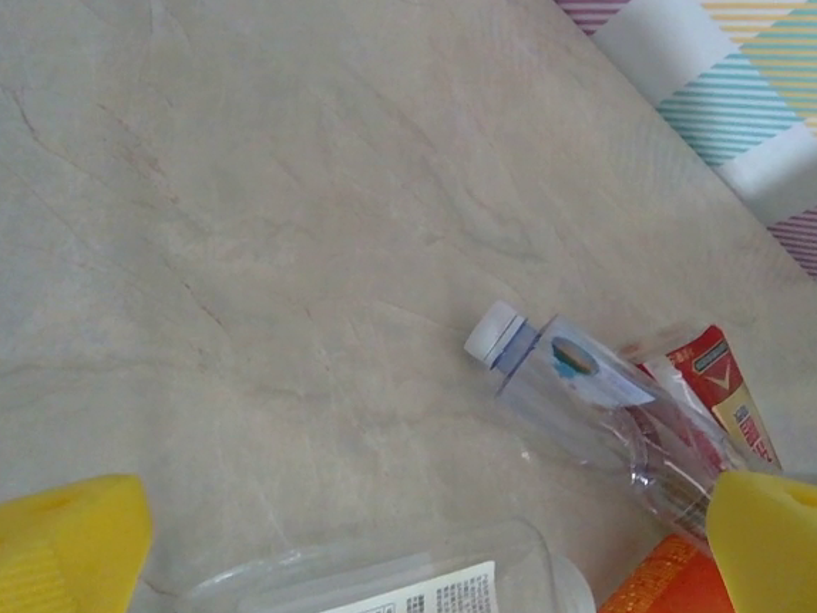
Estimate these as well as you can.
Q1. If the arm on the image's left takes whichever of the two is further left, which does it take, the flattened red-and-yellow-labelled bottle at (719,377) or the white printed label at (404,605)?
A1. the white printed label

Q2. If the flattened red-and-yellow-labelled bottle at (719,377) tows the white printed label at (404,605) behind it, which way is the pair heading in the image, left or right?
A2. right

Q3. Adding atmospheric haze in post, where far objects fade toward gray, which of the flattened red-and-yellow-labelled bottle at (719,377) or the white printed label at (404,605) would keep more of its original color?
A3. the white printed label

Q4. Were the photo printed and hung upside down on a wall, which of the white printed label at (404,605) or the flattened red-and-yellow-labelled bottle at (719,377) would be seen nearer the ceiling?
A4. the white printed label

